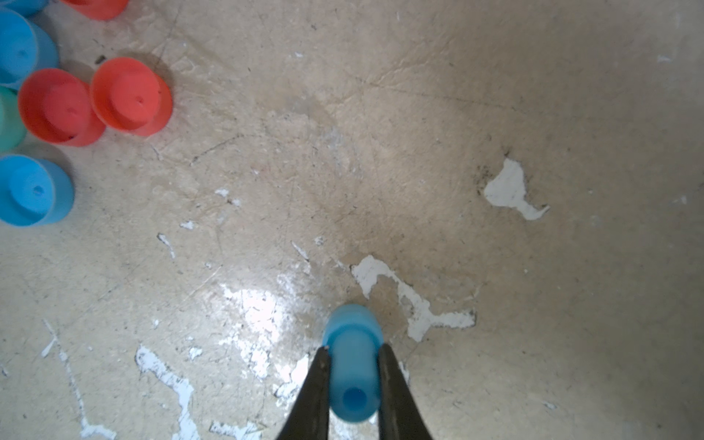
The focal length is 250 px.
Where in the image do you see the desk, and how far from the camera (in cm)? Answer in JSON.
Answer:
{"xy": [495, 114], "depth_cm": 11.0}

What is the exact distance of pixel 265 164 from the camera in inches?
4.22

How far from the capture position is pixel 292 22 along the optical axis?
0.10 metres

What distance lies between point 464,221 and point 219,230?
10.9cm

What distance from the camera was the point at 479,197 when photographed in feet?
0.37

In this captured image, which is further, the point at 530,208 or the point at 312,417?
the point at 530,208

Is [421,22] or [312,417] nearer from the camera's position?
[312,417]

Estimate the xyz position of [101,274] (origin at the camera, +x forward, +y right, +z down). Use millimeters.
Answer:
(107, -108, 22)

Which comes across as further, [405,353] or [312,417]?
[405,353]

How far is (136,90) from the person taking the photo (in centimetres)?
9.9

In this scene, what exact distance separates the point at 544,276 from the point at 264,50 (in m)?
0.16

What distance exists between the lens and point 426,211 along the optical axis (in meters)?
0.11

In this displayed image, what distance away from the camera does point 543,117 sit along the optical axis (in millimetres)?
111

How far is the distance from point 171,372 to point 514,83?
19.6cm

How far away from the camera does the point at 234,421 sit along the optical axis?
4.54 inches

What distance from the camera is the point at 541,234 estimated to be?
4.54 inches

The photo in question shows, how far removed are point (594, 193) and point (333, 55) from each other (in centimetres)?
13.3

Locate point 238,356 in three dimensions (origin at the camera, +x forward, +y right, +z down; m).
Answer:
(0.113, -0.051, 0.059)
